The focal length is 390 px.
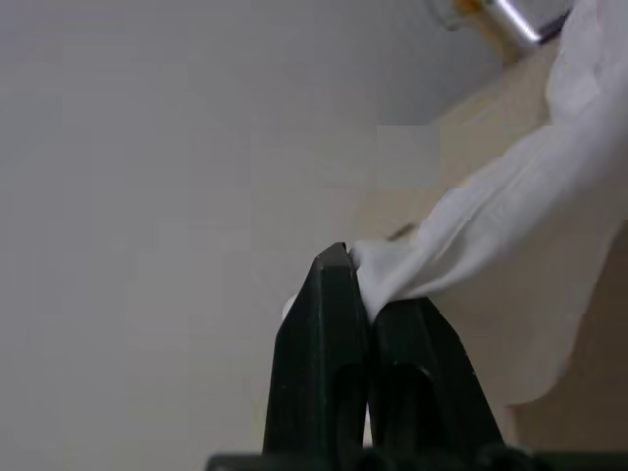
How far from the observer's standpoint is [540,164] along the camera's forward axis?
79mm

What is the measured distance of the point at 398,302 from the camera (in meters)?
0.068

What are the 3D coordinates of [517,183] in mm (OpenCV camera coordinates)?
(42, -10, 78)

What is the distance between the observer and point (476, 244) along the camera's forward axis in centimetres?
7.5

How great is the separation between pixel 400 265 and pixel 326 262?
0.015m

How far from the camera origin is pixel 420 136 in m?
0.801

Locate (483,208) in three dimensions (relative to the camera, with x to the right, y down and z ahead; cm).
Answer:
(3.4, -0.5, 7.7)

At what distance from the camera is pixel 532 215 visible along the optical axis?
3.02 inches

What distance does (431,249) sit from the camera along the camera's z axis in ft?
0.242

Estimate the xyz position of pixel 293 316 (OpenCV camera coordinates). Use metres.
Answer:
(-0.003, 0.015, 0.069)

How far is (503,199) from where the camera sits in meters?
0.077

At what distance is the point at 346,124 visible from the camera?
83.5 centimetres

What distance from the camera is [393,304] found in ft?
0.223
